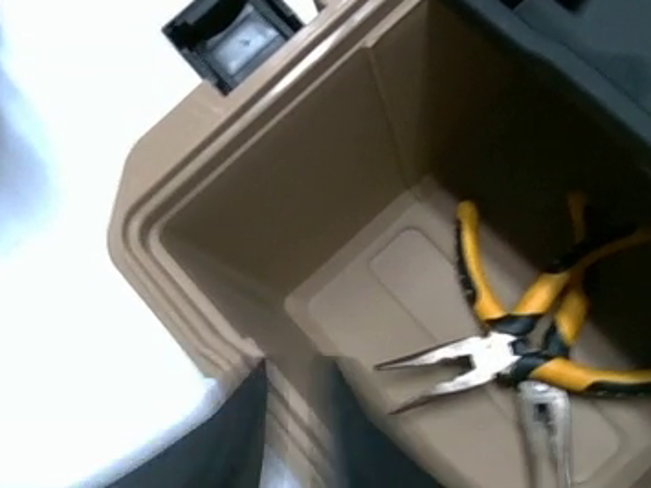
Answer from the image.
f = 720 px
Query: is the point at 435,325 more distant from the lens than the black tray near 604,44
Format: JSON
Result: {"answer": true}
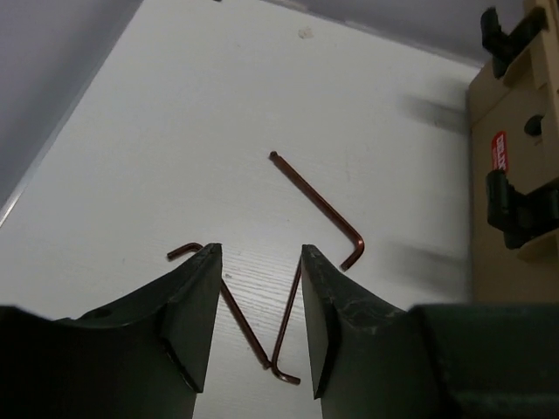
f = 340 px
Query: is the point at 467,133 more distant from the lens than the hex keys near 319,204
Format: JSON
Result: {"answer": true}
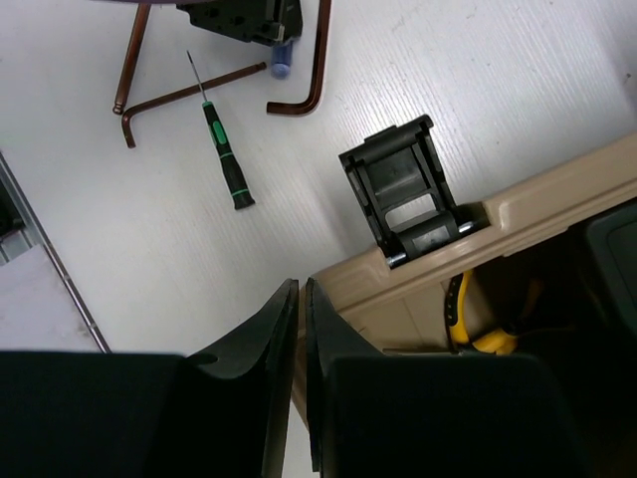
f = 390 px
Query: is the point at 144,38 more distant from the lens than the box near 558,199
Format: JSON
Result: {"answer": true}
